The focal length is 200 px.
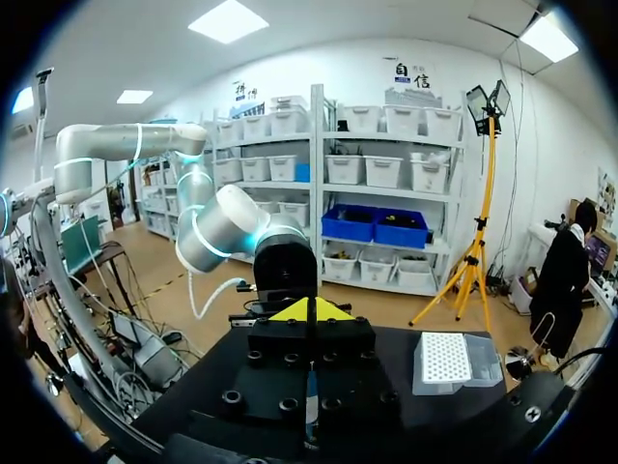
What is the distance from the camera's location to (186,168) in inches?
18.09

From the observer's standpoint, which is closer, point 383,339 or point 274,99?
point 383,339

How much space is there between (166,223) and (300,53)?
3129 millimetres

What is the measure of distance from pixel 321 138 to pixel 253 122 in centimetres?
73.5

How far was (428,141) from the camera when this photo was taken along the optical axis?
120.0 centimetres

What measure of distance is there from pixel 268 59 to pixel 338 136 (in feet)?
5.51

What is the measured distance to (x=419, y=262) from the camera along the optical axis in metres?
1.69

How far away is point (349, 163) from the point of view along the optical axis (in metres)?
1.52

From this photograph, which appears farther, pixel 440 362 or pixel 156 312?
pixel 156 312

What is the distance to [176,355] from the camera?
33.09 inches

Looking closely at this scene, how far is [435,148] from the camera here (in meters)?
1.50

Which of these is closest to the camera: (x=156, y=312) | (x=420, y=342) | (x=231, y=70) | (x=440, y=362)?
(x=440, y=362)

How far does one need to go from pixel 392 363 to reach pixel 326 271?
1.46 m

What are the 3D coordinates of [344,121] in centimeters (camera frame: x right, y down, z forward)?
(27.4, -92.5, 162.2)

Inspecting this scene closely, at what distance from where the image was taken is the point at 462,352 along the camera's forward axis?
262mm

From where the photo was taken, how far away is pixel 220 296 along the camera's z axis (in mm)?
1688

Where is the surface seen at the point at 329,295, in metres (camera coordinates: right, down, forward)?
(0.152, 0.636, 1.798)
